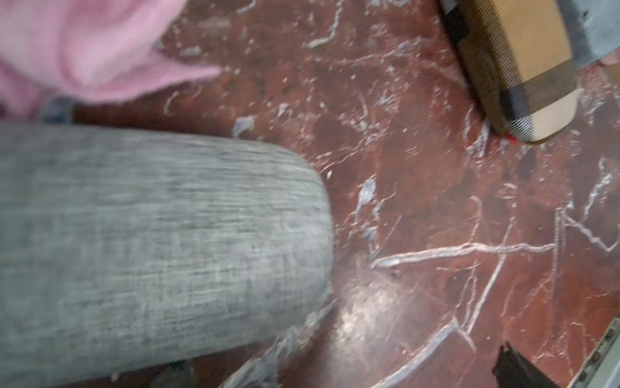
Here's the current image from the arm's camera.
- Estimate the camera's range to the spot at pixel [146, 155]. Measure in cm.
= 9.0
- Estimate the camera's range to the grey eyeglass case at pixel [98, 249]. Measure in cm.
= 8.0
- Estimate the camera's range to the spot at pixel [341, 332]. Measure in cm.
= 13.8
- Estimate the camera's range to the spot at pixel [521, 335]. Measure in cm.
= 17.5
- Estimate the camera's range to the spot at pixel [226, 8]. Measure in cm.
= 13.8
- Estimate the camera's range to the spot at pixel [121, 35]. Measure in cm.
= 7.9
